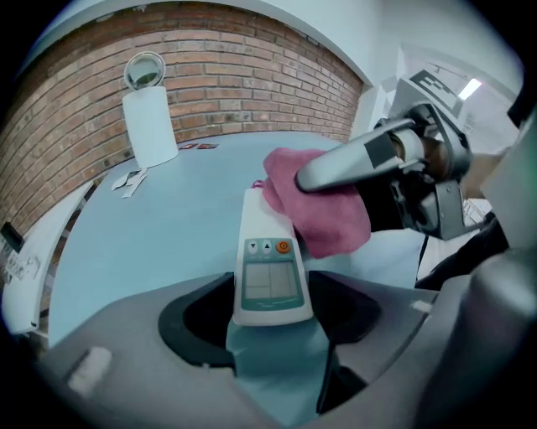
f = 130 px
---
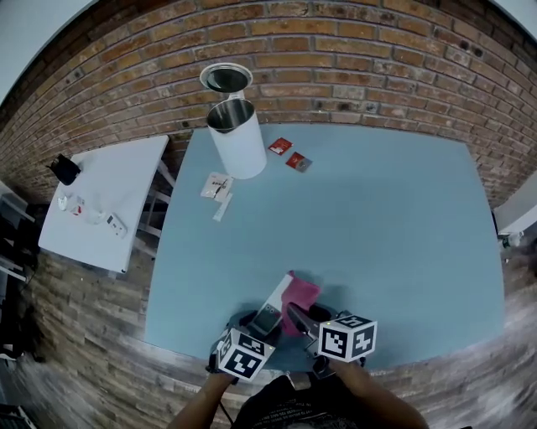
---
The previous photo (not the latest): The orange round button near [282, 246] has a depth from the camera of 0.082 m.
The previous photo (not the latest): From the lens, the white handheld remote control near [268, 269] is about 0.072 m away.
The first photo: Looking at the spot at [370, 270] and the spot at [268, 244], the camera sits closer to the spot at [268, 244].
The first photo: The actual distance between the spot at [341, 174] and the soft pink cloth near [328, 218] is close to 0.037 m.
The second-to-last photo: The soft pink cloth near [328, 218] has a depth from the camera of 0.097 m.
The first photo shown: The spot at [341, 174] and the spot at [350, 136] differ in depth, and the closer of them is the spot at [341, 174].
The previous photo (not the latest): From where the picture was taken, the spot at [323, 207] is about 0.100 m away.
